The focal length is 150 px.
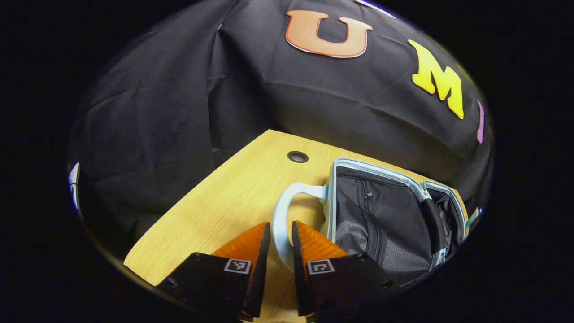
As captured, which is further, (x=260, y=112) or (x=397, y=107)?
(x=260, y=112)

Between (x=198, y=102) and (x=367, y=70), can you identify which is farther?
(x=198, y=102)

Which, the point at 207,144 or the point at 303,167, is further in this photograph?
the point at 207,144

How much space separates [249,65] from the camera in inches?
12.27

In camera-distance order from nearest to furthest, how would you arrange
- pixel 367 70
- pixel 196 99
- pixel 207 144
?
pixel 367 70 < pixel 196 99 < pixel 207 144

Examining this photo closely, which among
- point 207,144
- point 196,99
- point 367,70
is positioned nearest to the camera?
point 367,70

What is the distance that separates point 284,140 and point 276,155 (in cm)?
8.2

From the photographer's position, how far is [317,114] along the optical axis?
362 millimetres

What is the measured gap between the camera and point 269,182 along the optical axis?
0.267m

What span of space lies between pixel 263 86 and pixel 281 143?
19.8 centimetres

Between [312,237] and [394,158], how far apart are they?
1.429 feet

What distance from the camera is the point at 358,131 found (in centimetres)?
35.9

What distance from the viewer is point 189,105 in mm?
320

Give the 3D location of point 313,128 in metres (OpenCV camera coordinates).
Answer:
(0.076, -0.114, 0.392)

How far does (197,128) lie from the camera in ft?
1.225

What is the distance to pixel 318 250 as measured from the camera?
0.082 metres

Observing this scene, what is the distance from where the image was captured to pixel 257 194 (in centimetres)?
23.9

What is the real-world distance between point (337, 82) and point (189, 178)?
1.868ft

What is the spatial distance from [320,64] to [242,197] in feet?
1.283

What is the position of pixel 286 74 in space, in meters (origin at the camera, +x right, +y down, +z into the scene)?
(0.000, -0.269, 0.311)

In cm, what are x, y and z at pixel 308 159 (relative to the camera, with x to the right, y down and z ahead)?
(5.3, -1.1, 34.7)

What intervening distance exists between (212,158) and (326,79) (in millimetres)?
464

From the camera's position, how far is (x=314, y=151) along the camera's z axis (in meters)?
0.381
